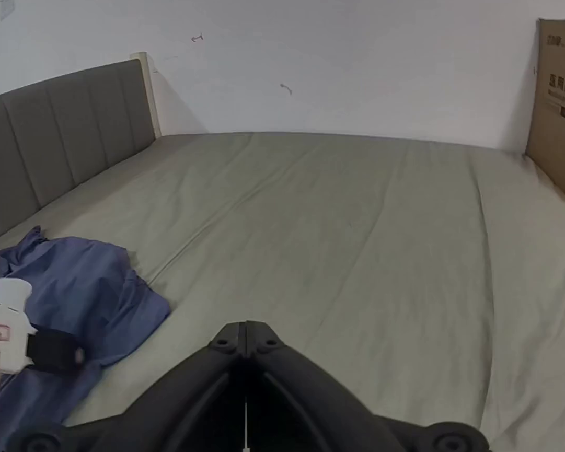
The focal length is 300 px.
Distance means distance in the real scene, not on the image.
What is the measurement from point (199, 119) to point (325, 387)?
47.28 inches

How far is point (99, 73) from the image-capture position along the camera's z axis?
2.557ft

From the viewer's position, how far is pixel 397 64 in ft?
2.76

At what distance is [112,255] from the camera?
0.44 metres

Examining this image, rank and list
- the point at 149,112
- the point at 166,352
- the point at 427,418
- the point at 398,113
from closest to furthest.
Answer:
the point at 427,418 < the point at 166,352 < the point at 398,113 < the point at 149,112

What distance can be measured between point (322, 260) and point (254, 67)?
0.81 metres

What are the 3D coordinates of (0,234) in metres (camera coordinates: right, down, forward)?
(-0.727, 0.039, 0.536)

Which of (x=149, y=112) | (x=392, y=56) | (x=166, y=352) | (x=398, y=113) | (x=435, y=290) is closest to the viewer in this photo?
(x=166, y=352)

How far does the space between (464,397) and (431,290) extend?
0.545 ft

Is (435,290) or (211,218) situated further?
(211,218)

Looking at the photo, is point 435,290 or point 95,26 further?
point 95,26

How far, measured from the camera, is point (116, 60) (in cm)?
104.2

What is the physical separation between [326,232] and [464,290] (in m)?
0.25

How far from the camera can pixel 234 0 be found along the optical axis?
0.83m

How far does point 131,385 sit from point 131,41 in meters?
1.28

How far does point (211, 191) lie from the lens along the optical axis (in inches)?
26.41

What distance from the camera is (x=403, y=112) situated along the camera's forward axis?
3.032ft

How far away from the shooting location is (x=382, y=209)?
572mm

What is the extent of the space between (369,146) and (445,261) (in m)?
0.55

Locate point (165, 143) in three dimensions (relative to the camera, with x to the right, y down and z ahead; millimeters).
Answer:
(-447, -316, 1055)

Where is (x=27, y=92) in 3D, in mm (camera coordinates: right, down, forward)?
(-689, -360, 546)

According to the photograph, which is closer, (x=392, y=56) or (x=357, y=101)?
(x=392, y=56)

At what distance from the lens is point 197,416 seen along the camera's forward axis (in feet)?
0.20
